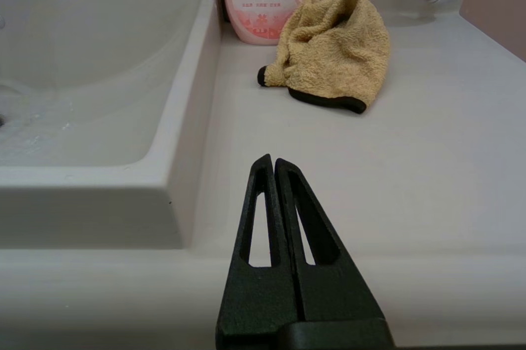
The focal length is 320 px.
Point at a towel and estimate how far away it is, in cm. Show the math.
Position in the image: (330, 65)
Edges: (280, 36), (387, 64)
Size in pixels = sqrt((387 - 280)**2 + (64 - 36)**2) = 111 px
Real size ~ 11.8 cm
Distance = focal length * real size / size in pixels = 320 * 11.8 / 111 = 34.0 cm
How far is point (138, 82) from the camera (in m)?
0.40
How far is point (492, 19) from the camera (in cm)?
44.4
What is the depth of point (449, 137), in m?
0.28
